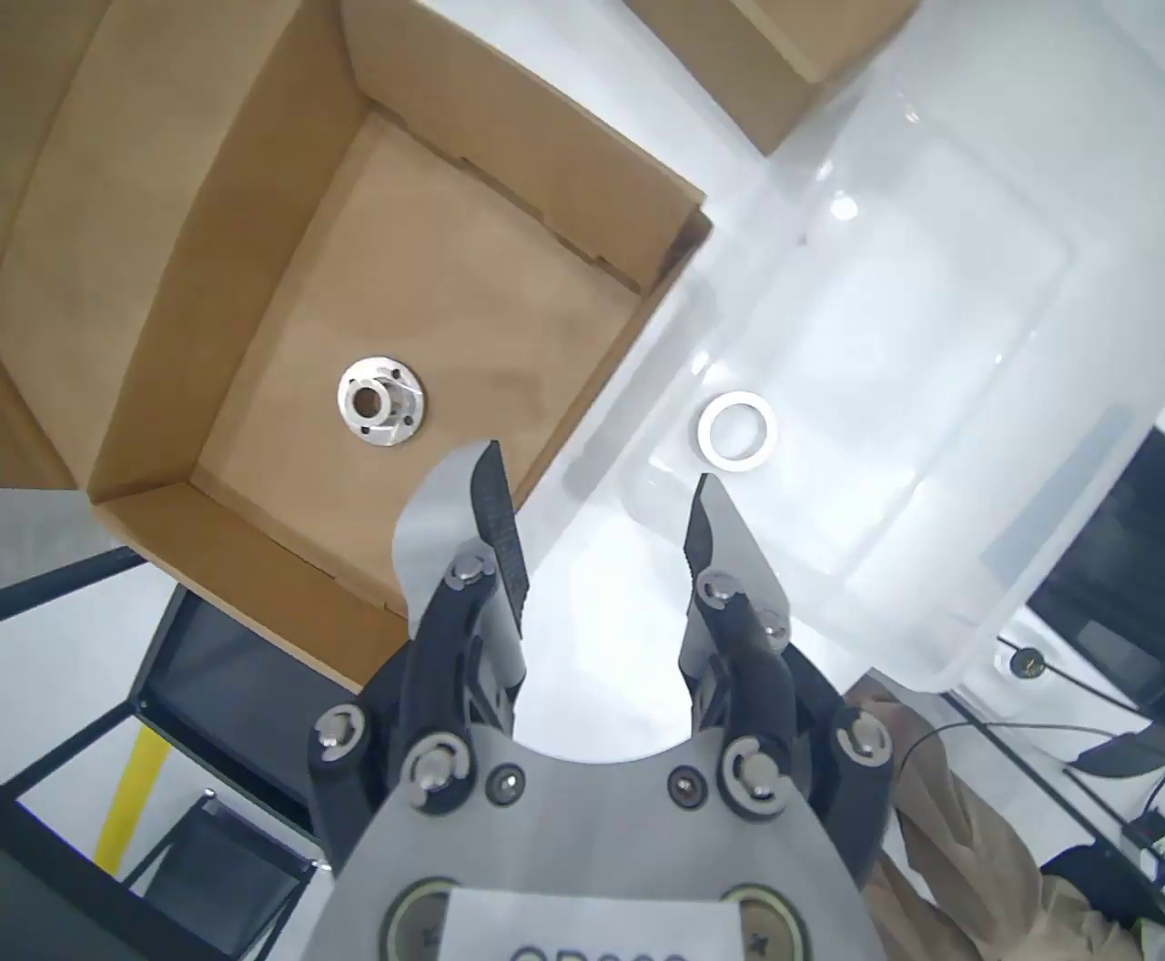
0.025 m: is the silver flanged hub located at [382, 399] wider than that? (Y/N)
Y
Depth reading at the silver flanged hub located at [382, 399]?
0.272 m
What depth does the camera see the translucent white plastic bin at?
0.265 m
